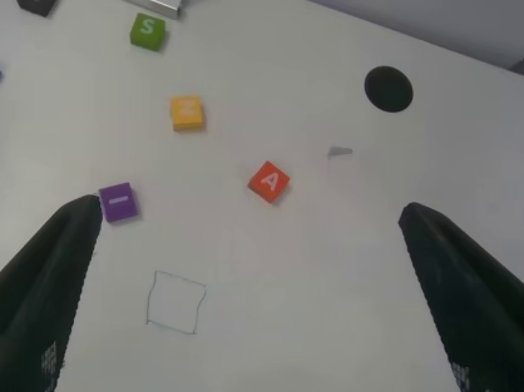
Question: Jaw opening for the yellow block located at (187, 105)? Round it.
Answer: 3 cm

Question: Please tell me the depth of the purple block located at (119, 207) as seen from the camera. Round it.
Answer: 38 cm

